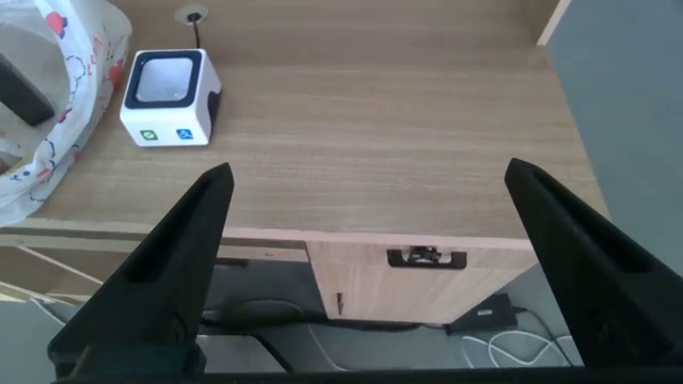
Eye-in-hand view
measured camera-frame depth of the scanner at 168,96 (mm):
414
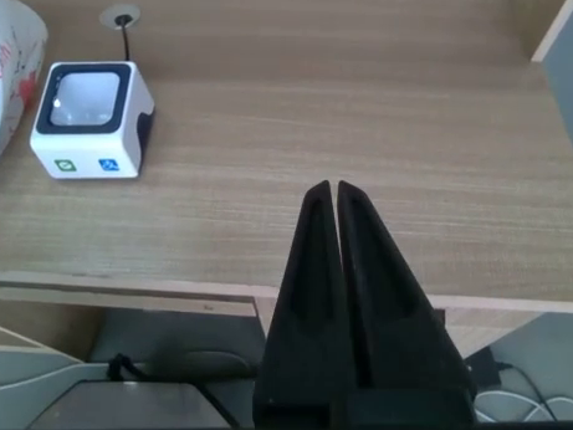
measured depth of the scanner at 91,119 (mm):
405
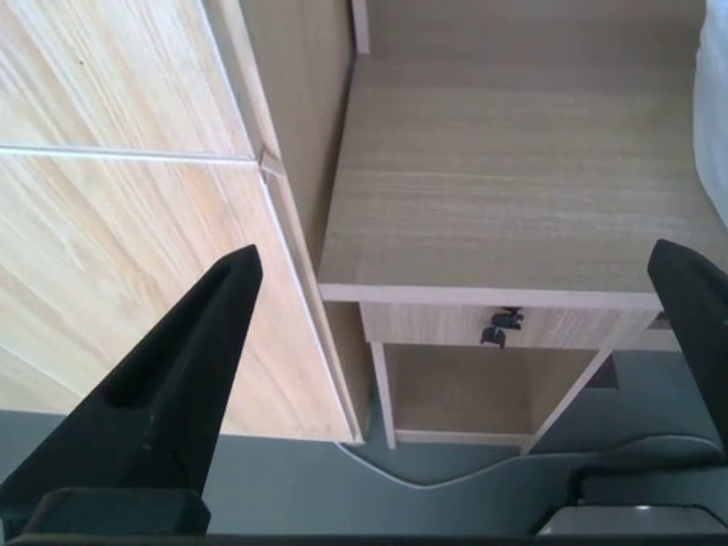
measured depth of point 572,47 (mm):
605
